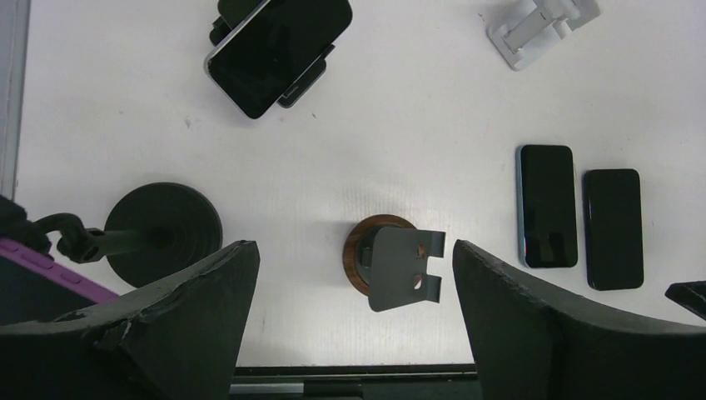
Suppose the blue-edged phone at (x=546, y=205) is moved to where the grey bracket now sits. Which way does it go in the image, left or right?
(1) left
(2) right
1
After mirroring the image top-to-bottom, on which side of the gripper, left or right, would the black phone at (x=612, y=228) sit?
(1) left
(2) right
2
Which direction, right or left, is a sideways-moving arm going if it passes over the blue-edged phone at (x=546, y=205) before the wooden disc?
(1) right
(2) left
2
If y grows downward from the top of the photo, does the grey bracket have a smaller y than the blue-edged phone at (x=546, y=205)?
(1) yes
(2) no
2
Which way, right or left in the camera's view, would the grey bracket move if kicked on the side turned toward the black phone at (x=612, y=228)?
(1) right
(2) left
2
